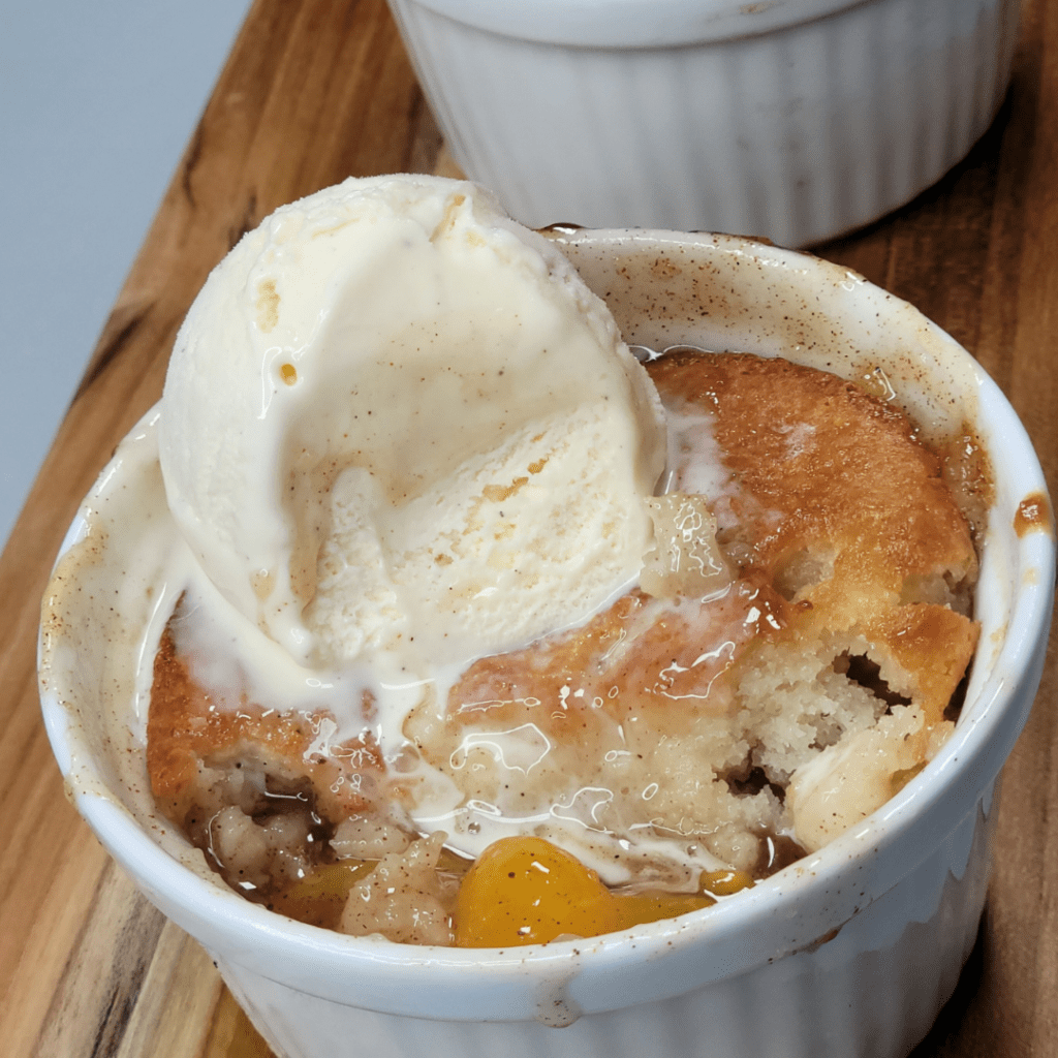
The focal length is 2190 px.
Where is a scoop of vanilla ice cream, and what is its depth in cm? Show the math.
Position in the image: (405, 430)
Opposite edges: (203, 290), (633, 578)
Span in the image = sqrt((633 - 203)^2 + (578 - 290)^2) = 518 px
True span: about 4.7 cm
Distance = focal length * true span / span in the image = 2190 * 4.7 / 518 = 19.9 cm
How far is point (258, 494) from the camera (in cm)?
19.3
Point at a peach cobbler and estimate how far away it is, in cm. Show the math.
Position in the image: (623, 699)
Opposite edges: (229, 883), (978, 516)
Span in the image = sqrt((978 - 229)^2 + (883 - 516)^2) = 834 px
True span: about 7.6 cm
Distance = focal length * true span / span in the image = 2190 * 7.6 / 834 = 20.0 cm
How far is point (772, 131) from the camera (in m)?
0.257
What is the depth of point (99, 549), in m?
0.214
